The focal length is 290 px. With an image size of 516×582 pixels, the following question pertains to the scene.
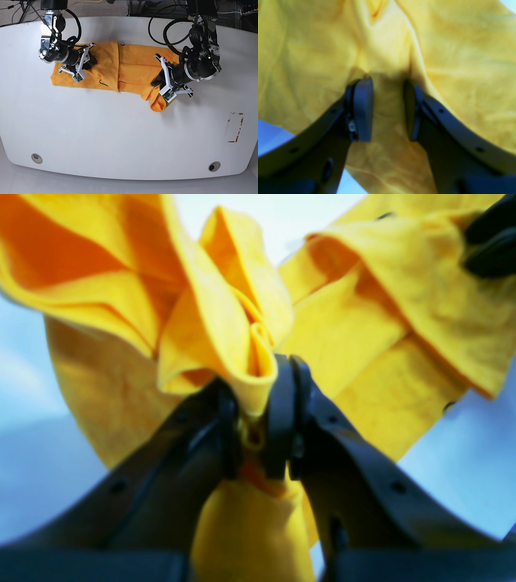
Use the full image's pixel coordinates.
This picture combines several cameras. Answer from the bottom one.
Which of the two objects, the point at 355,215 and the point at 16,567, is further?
the point at 355,215

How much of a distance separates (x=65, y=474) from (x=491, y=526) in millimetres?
330

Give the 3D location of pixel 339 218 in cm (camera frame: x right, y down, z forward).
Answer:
(6.8, -14.1, 24.2)

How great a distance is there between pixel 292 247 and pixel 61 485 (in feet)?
0.827

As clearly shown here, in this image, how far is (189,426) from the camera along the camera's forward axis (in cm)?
8.3

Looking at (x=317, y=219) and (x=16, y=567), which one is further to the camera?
(x=317, y=219)

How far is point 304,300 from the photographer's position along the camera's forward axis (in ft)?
0.711

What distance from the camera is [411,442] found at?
23.0 centimetres

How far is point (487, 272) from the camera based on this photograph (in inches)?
9.35

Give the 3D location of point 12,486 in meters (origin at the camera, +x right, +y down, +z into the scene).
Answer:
(-0.176, 0.070, 0.208)

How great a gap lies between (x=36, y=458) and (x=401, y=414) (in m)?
0.276

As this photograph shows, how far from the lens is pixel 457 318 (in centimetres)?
24.2

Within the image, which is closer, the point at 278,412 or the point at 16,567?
the point at 16,567

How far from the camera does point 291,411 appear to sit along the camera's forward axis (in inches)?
3.55

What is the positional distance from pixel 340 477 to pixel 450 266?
25.4 centimetres

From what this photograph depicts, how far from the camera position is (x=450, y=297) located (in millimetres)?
242

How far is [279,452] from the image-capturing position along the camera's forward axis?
91mm

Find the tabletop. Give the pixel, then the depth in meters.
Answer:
(503, 436), 0.242 meters
